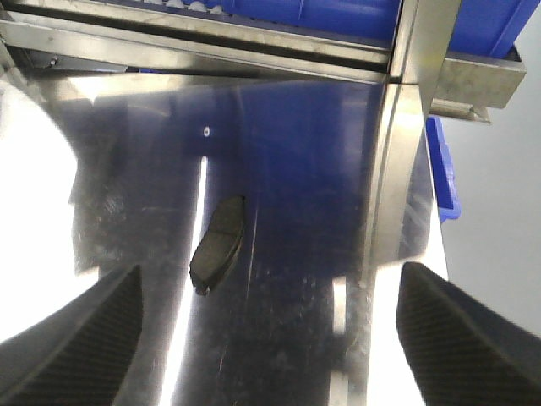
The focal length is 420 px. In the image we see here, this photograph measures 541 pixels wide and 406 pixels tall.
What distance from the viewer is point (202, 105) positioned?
1.893 ft

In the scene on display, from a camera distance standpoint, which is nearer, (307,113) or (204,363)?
(204,363)

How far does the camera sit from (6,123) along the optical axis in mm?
561

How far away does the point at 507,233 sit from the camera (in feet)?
4.312

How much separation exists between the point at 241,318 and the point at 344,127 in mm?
283

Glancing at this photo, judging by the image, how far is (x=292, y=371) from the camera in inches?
13.40

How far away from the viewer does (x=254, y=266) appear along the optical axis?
406 mm

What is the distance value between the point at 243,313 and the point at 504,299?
1065 mm

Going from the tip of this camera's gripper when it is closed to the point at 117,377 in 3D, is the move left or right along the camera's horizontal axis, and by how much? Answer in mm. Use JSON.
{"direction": "left", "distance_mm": 38}

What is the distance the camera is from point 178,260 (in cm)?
41.2

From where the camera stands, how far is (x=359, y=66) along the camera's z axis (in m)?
0.624

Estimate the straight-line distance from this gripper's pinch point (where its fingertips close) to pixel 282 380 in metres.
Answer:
0.248

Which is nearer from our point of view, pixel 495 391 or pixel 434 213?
pixel 495 391

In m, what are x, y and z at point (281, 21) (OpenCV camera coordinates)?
(0.014, -0.259, 0.650)

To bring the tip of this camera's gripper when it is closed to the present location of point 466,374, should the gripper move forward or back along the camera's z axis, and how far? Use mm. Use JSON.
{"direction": "back", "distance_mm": 36}

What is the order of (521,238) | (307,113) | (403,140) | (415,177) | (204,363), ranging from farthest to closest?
(521,238) > (307,113) > (403,140) > (415,177) > (204,363)

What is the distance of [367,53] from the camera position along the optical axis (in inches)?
24.17

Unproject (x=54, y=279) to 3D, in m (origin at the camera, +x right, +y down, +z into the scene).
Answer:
(-0.208, 0.087, 0.403)

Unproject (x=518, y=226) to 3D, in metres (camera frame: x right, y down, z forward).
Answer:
(0.775, 0.117, 1.333)

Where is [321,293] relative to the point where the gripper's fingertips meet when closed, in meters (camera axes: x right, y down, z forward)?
(0.045, 0.066, 0.264)

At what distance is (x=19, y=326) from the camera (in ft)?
1.227

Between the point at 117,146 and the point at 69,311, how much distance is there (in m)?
0.469

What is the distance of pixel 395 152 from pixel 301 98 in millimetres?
156

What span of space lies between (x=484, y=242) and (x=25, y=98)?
4.099 ft

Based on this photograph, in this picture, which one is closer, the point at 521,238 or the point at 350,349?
the point at 350,349

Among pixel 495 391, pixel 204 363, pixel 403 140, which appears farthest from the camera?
pixel 403 140

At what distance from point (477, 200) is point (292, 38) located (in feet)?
3.414
